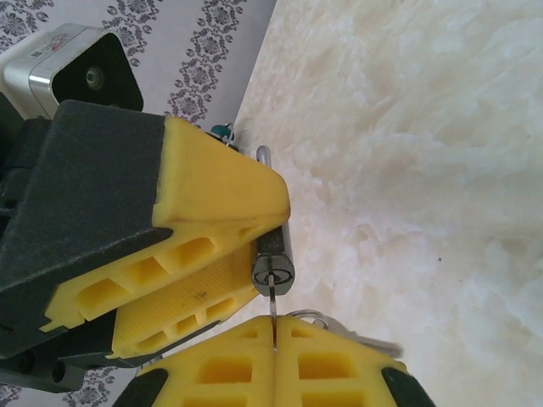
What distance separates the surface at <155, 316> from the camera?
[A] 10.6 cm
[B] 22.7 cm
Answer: [A]
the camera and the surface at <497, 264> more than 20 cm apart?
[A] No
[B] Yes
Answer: [A]
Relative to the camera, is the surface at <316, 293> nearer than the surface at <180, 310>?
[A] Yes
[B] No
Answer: [B]
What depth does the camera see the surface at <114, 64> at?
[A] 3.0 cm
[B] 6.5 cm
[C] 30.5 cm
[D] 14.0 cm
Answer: [D]
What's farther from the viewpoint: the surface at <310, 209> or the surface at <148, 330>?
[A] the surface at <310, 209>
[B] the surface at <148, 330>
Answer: [A]
